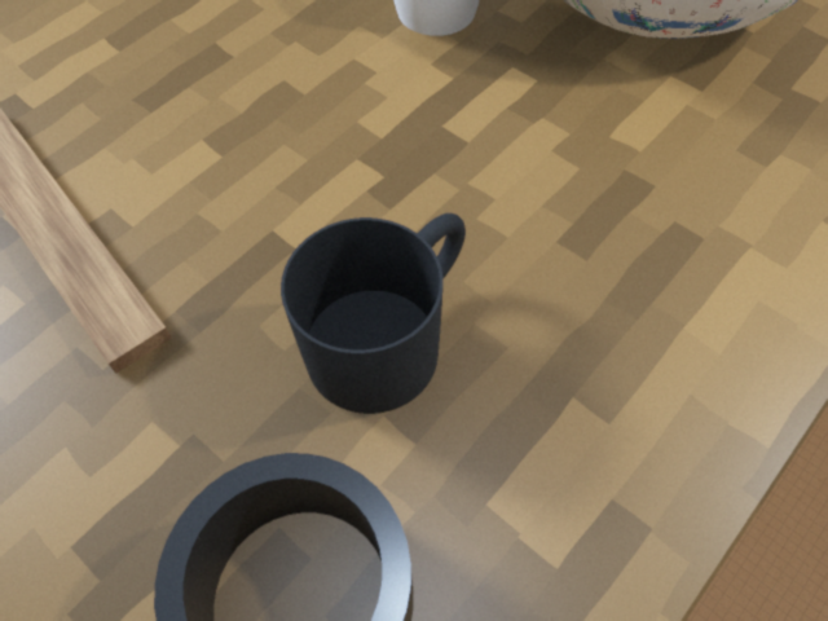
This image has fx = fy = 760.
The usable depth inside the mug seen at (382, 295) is 6 cm.
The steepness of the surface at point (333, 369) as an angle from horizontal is 89 degrees.
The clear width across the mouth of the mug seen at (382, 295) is 7 cm.
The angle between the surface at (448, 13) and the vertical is 10 degrees.
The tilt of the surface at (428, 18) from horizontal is 79 degrees.
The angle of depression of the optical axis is 58 degrees.
